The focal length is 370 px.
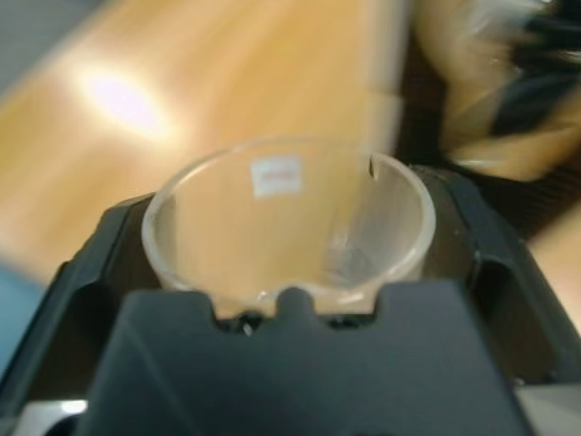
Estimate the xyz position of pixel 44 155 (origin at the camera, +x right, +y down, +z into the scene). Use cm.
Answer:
(-19.8, -5.1, 29.7)

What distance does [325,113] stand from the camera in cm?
29.4

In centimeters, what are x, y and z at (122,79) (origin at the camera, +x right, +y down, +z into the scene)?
(-14.8, -12.2, 32.4)

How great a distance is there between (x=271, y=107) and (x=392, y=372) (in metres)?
0.277

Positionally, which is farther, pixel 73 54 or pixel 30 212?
pixel 73 54

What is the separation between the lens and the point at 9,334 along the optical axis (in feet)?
0.780

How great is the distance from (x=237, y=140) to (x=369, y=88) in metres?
0.114

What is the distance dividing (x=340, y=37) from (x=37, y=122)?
27.0 cm

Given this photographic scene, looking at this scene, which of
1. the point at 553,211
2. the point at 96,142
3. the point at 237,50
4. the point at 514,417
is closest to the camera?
the point at 514,417

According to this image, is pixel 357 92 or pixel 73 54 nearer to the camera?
pixel 357 92

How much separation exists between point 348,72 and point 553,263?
203 mm

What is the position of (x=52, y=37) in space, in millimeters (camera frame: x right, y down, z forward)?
(-958, -728, 1470)

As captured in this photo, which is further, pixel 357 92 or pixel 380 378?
pixel 357 92

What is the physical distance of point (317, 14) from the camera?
340 millimetres

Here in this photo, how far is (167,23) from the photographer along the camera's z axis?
1.146ft

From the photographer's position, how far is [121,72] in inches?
12.91

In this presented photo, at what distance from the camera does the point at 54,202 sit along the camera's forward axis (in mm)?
279

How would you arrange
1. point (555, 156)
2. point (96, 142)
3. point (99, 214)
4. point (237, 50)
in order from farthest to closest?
point (237, 50) > point (96, 142) > point (99, 214) > point (555, 156)

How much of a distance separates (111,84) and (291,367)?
0.345 meters

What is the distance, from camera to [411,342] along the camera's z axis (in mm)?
50

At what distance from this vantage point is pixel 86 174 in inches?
11.30

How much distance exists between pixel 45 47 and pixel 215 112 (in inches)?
62.03

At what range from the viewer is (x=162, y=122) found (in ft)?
0.991
